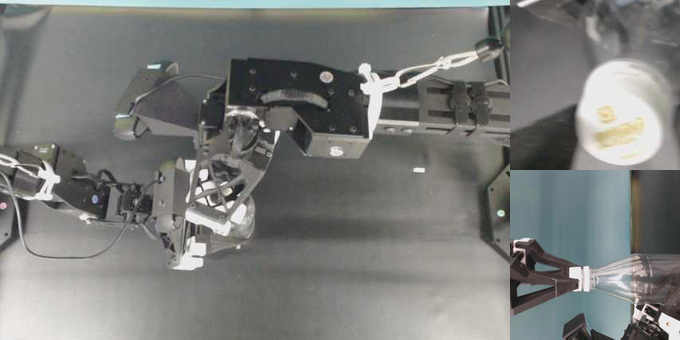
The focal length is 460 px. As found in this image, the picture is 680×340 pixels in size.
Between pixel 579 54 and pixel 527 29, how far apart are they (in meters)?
0.05

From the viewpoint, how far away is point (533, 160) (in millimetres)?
101

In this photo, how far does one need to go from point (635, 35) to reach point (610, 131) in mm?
77

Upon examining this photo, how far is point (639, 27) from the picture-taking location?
223 mm

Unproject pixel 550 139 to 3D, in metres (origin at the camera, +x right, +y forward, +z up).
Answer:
(-0.011, 0.116, -0.014)

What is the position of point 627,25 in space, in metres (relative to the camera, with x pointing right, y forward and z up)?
(0.016, 0.225, 0.029)

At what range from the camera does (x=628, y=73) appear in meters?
0.16

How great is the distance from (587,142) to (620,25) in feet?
0.27

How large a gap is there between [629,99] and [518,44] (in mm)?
253

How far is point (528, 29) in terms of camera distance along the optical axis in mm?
382

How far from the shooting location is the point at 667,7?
22.9cm

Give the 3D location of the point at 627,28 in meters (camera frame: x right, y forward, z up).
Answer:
(0.016, 0.224, 0.027)

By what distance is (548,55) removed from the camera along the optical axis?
38.9 centimetres

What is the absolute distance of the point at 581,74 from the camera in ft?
1.28

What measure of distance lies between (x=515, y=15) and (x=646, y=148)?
0.812ft

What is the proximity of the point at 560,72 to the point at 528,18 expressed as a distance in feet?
0.17

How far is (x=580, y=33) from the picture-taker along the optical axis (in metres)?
0.37

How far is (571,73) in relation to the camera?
391 mm
